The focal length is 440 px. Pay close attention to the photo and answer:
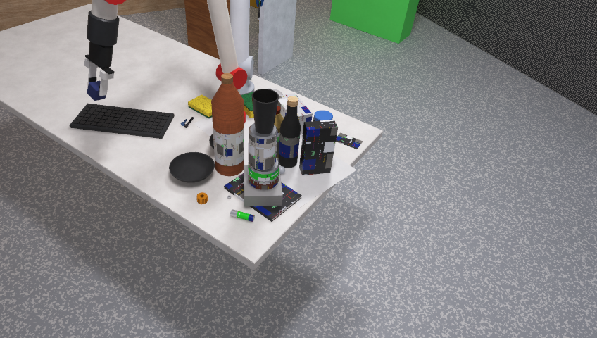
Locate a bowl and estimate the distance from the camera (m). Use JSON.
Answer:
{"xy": [191, 167], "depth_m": 1.328}

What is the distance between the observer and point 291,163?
4.442ft

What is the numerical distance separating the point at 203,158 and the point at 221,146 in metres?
0.12

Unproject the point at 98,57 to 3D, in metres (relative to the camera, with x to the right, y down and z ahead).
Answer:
(-0.463, -0.259, 1.025)

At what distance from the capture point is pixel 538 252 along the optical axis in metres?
2.14

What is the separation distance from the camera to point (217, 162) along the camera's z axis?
1.30 meters

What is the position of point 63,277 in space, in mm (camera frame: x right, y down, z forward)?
(-974, 448, 1835)

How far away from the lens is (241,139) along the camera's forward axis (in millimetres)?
1251

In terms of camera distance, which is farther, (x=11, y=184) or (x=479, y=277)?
(x=11, y=184)

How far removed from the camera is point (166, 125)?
1455mm

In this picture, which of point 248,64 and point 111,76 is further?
point 248,64

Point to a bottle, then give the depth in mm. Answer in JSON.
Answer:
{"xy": [228, 128], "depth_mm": 1201}

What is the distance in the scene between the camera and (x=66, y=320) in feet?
5.56

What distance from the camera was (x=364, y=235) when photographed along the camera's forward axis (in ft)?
7.01

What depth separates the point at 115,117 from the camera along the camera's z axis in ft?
4.79

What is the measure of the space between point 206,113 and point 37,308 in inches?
40.78

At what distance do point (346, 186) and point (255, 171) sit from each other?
1.28 meters

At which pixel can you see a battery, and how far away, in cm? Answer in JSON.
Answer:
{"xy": [242, 215], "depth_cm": 118.2}

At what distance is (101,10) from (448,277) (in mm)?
1722

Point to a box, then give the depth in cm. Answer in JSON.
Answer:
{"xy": [317, 146], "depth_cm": 128.2}

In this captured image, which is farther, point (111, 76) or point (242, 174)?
point (242, 174)
